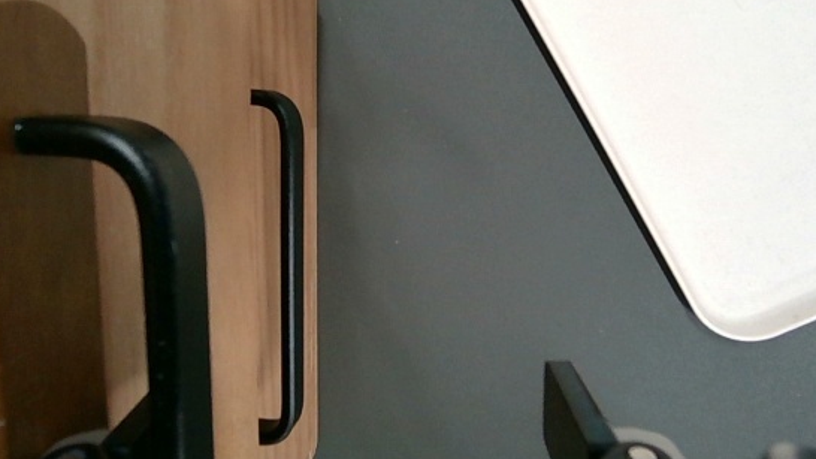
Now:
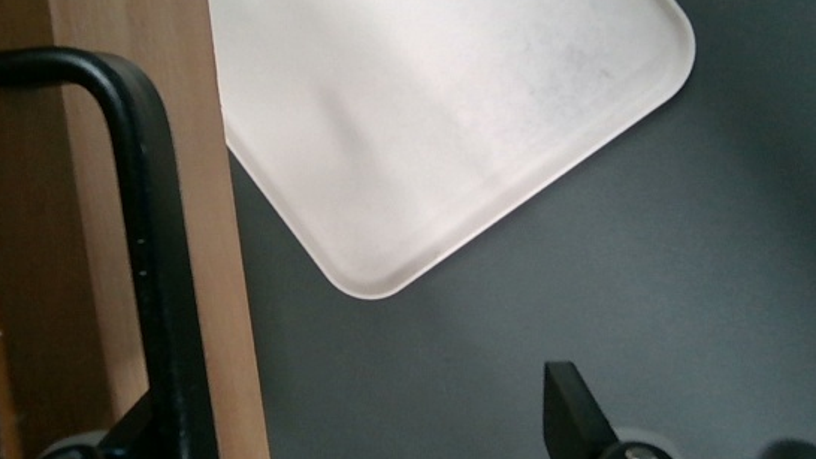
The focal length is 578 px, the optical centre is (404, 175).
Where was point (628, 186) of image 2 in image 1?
out of view
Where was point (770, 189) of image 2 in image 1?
out of view
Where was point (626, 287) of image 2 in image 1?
out of view
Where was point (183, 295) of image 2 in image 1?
on the gripper
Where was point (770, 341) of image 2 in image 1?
out of view
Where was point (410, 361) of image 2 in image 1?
[753, 406]
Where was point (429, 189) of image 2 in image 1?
out of view
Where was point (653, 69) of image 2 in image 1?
out of view
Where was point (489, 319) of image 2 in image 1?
out of view
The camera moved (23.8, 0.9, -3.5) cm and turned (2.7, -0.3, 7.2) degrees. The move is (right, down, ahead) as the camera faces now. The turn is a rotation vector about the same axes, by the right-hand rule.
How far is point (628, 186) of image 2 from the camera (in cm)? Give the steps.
Same point in image 1: out of view, so can't triangulate
Depth by eye ≈ 35.2 cm
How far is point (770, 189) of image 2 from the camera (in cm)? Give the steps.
Same point in image 1: out of view, so can't triangulate
Depth by eye ≈ 33.8 cm
